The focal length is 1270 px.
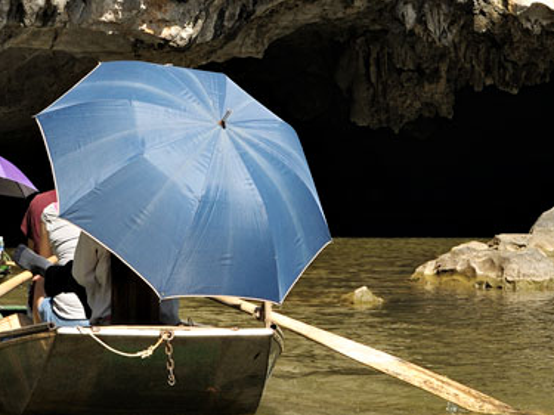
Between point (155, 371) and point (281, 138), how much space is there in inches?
56.5

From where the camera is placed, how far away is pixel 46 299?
755 centimetres

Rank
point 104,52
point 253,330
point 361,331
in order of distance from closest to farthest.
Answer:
point 253,330 < point 361,331 < point 104,52

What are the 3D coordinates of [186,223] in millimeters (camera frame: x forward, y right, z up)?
(6339, -446, -81)

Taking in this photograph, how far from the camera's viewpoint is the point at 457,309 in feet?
39.9

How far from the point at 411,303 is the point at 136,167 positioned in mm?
6746

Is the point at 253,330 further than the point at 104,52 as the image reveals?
No

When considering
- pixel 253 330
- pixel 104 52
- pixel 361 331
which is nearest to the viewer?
pixel 253 330

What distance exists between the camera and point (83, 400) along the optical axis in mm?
6916

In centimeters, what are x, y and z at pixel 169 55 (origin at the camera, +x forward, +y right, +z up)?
(1560, -132, 186)

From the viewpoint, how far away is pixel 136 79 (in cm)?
673

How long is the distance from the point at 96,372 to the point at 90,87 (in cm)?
149

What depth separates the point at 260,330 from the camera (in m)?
6.73

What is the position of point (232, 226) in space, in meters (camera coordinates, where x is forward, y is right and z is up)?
(6.42, -0.22, -0.10)

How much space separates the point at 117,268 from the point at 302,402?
5.17 ft

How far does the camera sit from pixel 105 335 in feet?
21.5

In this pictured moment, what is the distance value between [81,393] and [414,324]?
4863 mm

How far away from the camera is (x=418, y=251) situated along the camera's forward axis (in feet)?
61.3

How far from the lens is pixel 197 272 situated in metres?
6.33

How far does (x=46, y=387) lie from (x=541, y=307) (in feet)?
22.0

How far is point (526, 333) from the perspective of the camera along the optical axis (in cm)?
1064

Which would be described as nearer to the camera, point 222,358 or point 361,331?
point 222,358
